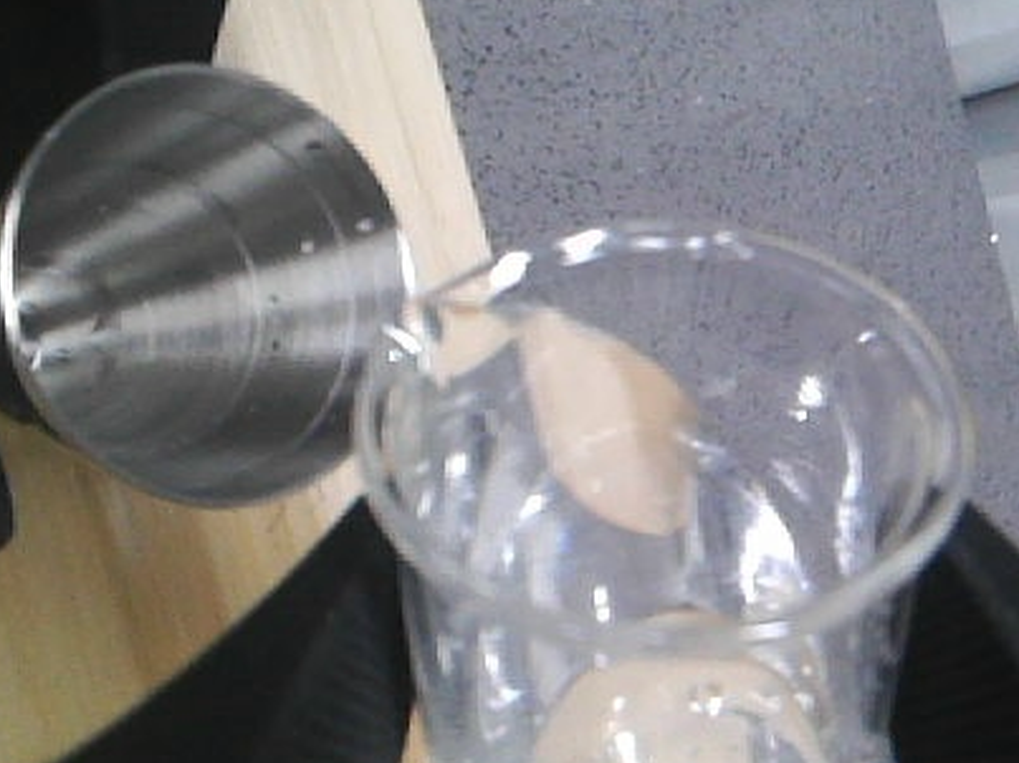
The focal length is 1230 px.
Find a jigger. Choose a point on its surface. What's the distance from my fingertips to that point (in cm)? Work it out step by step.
Where the fingertips would meet: pixel (674, 579), depth: about 11.7 cm
Jigger: pixel (190, 286), depth: about 15.1 cm
Ahead = object depth - fingertip depth = 15.1 - 11.7 = 3.4 cm
Right of the fingertips: about -5.9 cm
Down from the fingertips: about -2.7 cm
Distance = sqrt(ahead^2 + right^2 + down^2) = sqrt(3.4^2 + (-5.9)^2 + (-2.7)^2) = 7.3 cm
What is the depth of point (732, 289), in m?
0.124
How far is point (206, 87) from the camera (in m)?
0.135
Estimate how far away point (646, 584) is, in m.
0.142
